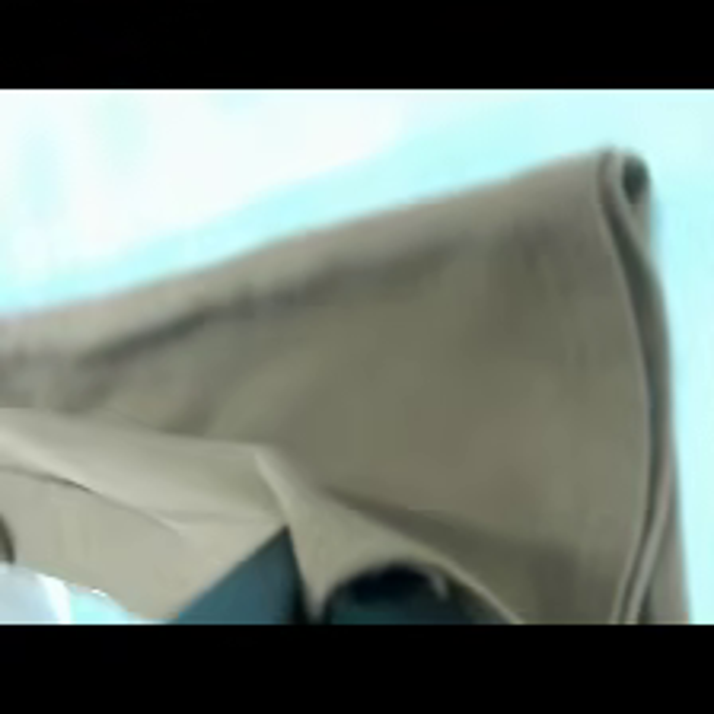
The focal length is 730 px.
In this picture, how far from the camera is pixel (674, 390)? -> Approximately 6.8 in
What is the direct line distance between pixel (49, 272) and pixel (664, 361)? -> Approximately 12.1 in
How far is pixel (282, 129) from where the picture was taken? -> Approximately 9.4 in
